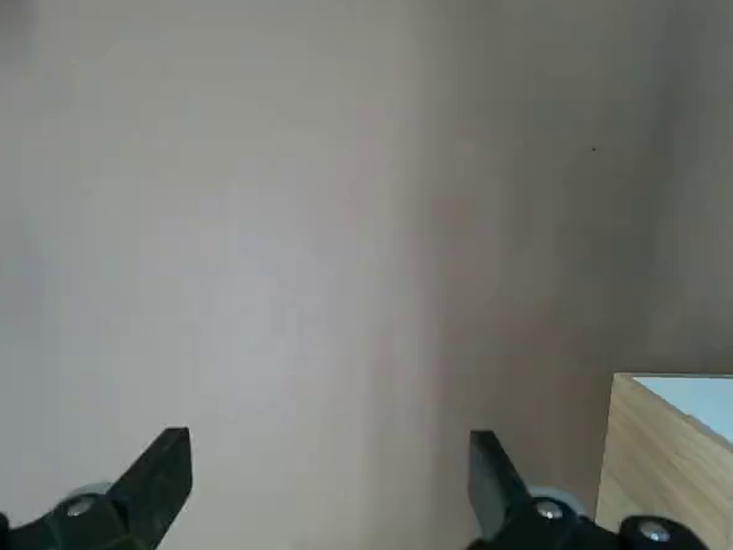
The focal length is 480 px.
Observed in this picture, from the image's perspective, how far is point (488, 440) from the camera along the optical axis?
0.430 feet

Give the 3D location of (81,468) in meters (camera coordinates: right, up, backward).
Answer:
(-0.365, -0.248, -0.595)

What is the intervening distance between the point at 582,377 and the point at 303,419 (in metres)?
0.344

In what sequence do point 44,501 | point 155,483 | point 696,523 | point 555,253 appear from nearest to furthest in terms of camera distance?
point 155,483
point 696,523
point 555,253
point 44,501

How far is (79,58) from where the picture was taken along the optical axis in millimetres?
510

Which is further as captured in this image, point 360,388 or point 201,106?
point 360,388

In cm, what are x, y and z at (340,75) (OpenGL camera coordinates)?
(-2.8, 21.5, -51.4)

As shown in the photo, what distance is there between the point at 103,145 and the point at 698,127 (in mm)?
657

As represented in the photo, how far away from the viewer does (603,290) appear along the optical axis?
0.559m

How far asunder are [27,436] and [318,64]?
1.896 ft

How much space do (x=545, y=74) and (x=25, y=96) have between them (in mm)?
568

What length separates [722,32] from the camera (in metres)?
0.510

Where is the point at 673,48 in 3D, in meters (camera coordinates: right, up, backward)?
(0.327, 0.241, -0.513)

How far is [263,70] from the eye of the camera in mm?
513

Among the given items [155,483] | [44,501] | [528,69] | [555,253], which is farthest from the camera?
[44,501]

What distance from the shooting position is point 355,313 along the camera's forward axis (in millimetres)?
562

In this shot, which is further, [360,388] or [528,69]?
[360,388]

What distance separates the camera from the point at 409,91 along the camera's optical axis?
1.699ft

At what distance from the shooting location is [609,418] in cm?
58.8

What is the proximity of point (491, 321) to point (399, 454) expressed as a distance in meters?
0.204

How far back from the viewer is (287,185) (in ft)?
1.754

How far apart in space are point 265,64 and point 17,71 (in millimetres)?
271

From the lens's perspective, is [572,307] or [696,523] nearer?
[696,523]
